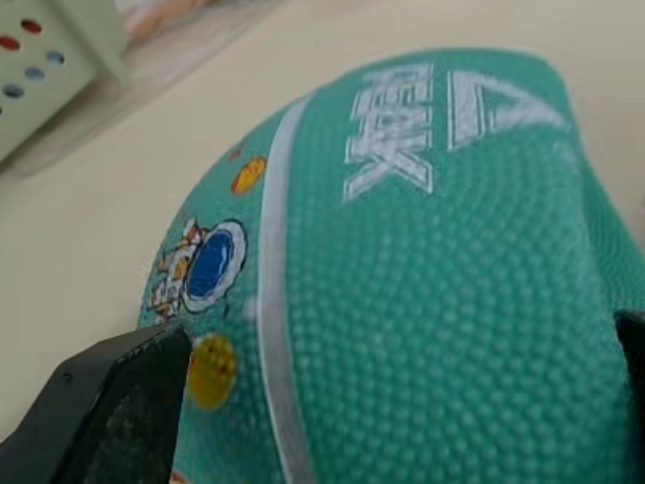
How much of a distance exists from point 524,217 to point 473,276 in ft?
0.04

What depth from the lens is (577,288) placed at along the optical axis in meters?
0.08

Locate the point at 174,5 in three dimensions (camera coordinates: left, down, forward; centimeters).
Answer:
(10.9, -17.5, 47.6)

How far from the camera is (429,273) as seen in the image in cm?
8.9

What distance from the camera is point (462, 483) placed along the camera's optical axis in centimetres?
7.5

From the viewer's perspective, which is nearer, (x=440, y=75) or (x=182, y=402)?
(x=182, y=402)

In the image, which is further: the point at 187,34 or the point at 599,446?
the point at 187,34

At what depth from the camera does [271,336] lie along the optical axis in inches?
3.68

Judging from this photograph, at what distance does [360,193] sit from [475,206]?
0.73 inches

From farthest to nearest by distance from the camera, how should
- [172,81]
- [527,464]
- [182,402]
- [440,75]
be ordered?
[172,81] → [440,75] → [182,402] → [527,464]

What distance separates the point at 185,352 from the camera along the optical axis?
10.1cm

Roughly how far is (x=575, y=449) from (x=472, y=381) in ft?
0.05

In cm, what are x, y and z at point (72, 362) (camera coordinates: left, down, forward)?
(3.1, 1.5, 7.7)

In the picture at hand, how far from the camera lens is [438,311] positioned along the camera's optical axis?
0.09 m

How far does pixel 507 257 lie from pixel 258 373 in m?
0.04

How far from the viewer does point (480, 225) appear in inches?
3.63

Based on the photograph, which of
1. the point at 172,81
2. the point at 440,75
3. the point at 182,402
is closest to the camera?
the point at 182,402

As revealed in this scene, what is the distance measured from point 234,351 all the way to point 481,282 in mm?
39

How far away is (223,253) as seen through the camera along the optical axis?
113 mm

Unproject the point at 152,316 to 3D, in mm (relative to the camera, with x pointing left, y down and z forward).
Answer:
(36, 16, 133)

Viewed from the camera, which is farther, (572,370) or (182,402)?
(182,402)

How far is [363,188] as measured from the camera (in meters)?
0.10

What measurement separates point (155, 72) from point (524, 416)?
40.9cm
